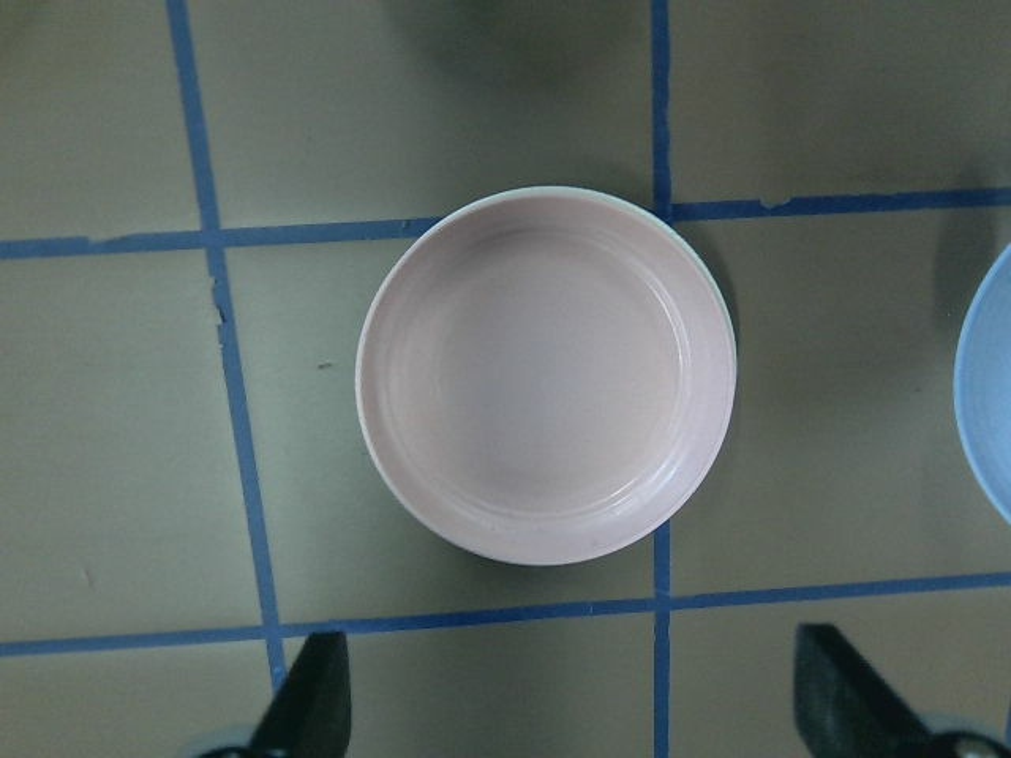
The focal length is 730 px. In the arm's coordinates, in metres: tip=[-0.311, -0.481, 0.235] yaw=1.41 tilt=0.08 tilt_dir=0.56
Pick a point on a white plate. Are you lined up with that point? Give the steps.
White plate: pixel (545, 378)
Going straight down, the gripper lands at: (511, 409)
Gap right in the picture ≈ 0.020 m
Gap up in the picture ≈ 0.016 m
Picture right, in the arm's axes = (cos(yaw), sin(yaw)) = (cos(1.41), sin(1.41)) = (0.160, 0.987)
Picture up, in the arm's axes = (-sin(yaw), cos(yaw)) = (-0.987, 0.160)
Move = gap right · picture right + gap up · picture up = 0.020 · (0.160, 0.987) + 0.016 · (-0.987, 0.160) = (-0.013, 0.022) m
Target = tip + move = (-0.311, -0.481) + (-0.013, 0.022) = (-0.324, -0.459) m
Length of the move = √((-0.013)² + 0.022²) = 0.026 m
Lined up (within 0.02 m)? 0.026 ≥ 0.02, so no
